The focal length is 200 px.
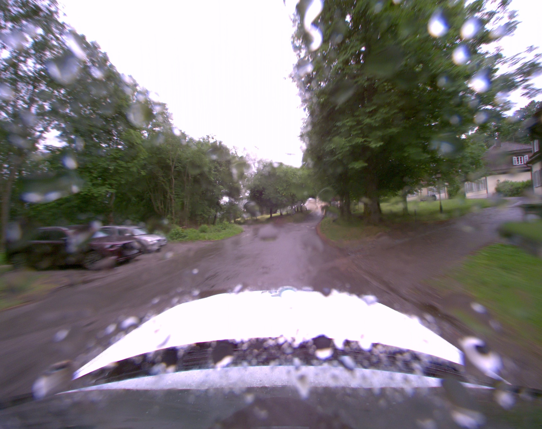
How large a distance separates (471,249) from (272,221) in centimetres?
4139

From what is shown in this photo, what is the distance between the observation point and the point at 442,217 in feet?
42.4

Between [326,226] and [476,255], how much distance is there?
13968 millimetres

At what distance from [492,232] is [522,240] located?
5.41 ft

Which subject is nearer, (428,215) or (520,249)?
(520,249)

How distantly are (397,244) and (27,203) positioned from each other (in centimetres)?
3937

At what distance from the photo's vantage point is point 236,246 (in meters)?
11.8

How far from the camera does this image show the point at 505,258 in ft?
15.7

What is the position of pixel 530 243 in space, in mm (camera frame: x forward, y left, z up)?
(5661, -7134, -820)

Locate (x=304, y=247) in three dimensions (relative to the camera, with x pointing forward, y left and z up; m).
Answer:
(9.58, -1.43, -1.60)

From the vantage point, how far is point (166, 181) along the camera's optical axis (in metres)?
27.4

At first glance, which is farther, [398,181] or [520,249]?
[398,181]

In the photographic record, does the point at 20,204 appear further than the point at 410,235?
Yes

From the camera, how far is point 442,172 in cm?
1548

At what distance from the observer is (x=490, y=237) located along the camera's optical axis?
6793 millimetres

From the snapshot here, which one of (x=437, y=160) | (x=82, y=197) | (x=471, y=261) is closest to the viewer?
(x=471, y=261)

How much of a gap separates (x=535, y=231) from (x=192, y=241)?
715 inches

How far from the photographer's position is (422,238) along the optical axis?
8.17 metres

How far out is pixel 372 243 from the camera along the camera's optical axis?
890cm

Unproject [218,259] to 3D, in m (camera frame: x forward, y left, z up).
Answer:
(8.09, 2.25, -1.79)

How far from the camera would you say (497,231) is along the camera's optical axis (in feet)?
24.1

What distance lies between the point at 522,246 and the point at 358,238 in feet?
17.8

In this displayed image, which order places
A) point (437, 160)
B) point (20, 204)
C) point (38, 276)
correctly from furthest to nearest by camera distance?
point (20, 204) > point (437, 160) > point (38, 276)
